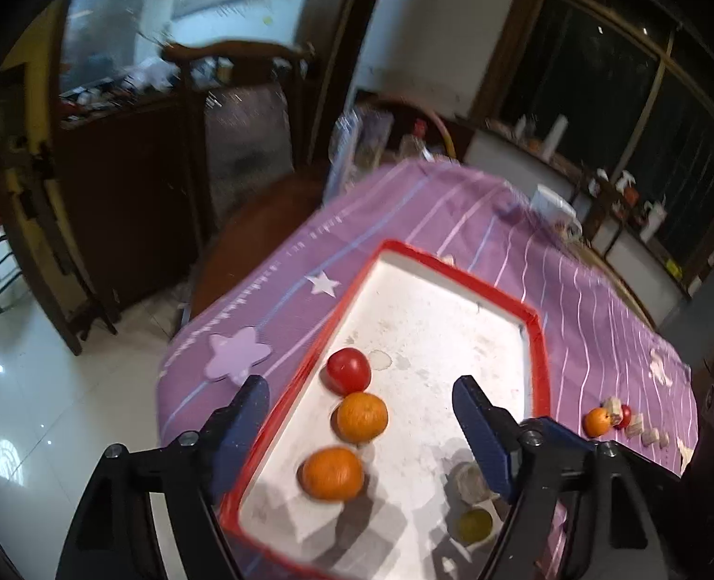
Question: Please compare the spot at pixel 345,248 and the red tomato @ 347,371 and say which is nearer to the camera.
Answer: The red tomato @ 347,371

Question: Need depth of the spot at pixel 160,314 from the camera. [cm] A rough figure will do.
Answer: 105 centimeters

Question: Compare the depth of the spot at pixel 372,548 and the beige chunk @ 471,477; which is closer to the camera?
Answer: The spot at pixel 372,548

Question: I'd like to know the distance between the red-rimmed white tray @ 536,362 and the red tomato @ 347,371. [cm] A rough figure will do.
Answer: 21 centimeters

Question: Camera distance of the red-rimmed white tray @ 536,362, in cm? A rough figure will do.
Answer: 25 centimeters

Question: Distance from camera to the green fruit @ 475,526: does it exceed 30 centimeters? Answer yes or no.
Answer: No

